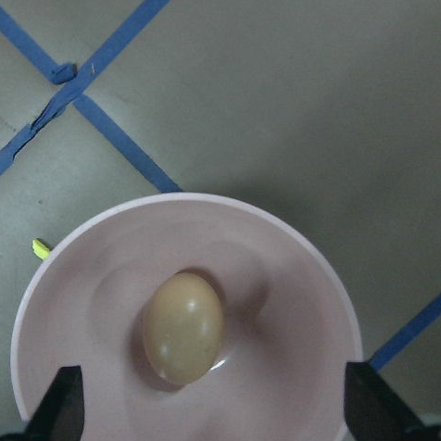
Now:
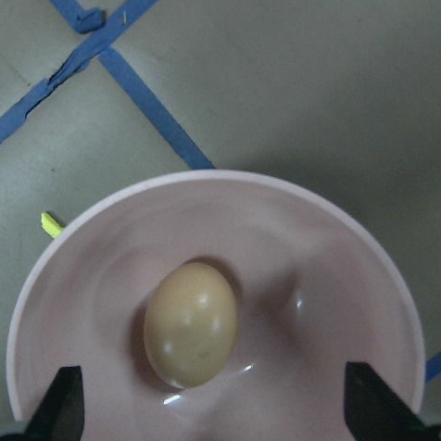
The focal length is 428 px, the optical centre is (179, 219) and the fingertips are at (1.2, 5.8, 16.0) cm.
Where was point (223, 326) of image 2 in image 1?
[211, 328]
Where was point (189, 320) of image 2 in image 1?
[181, 324]
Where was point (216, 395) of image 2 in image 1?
[207, 390]
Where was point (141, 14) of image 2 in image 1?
[106, 65]
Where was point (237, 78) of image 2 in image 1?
[194, 112]
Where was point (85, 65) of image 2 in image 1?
[62, 110]
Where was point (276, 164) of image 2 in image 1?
[236, 188]
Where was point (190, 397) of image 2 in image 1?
[184, 394]
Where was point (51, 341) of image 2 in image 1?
[51, 350]
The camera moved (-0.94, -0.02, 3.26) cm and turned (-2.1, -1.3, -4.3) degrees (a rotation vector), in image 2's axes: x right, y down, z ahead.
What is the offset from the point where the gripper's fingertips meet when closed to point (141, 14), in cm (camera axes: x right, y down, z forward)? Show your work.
In image 1: (106, 65)
Lens distortion: small
Without the rotation = (106, 65) rotated by (2.1, 1.3, 4.3) degrees = (127, 43)
Shift in y = 43 − 14 = 29 px
Pixels from centre = 43 − 219 = -176 px
Depth = (focal length × move down − pixels from centre × move ahead) ÷ shift = (428 × (-0.02) − (-176) × 3.26) ÷ 29 = (-8.56 − (-573.76)) ÷ 29 = 565.2 ÷ 29 = 19.5 cm
Right of the camera = (x − centre x) × depth ÷ focal length = (141 − 179) × 19.5 ÷ 428 = -1.7 cm
Down from the camera = (y − centre y) × depth ÷ focal length = (14 − 219) × 19.5 ÷ 428 = -9.3 cm
From the fingertips = (right, down, depth) − fingertips = (-1.7, -9.3, 19.5) − (1.2, 5.8, 16.0) = (-2.9, -15.1, 3.5) cm
Between the fingers? no
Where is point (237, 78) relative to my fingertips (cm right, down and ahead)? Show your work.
In image 1: (194, 112)
Lens distortion: small
Without the rotation = (194, 112) rotated by (2.1, 1.3, 4.3) degrees = (213, 97)
Shift in x = 213 − 237 = -24 px
Pixels from centre = 213 − 179 = 34 px
Depth = (focal length × move right − pixels from centre × move ahead) ÷ shift = (428 × (-0.94) − 34 × 3.26) ÷ (-24) = (-402.32 − 110.84) ÷ (-24) = -513.16 ÷ (-24) = 21.4 cm
Right of the camera = (x − centre x) × depth ÷ focal length = (237 − 179) × 21.4 ÷ 428 = 2.9 cm
Down from the camera = (y − centre y) × depth ÷ focal length = (78 − 219) × 21.4 ÷ 428 = -7.0 cm
From the fingertips = (right, down, depth) − fingertips = (2.9, -7.0, 21.4) − (1.2, 5.8, 16.0) = (1.7, -12.8, 5.4) cm
Between the fingers? no
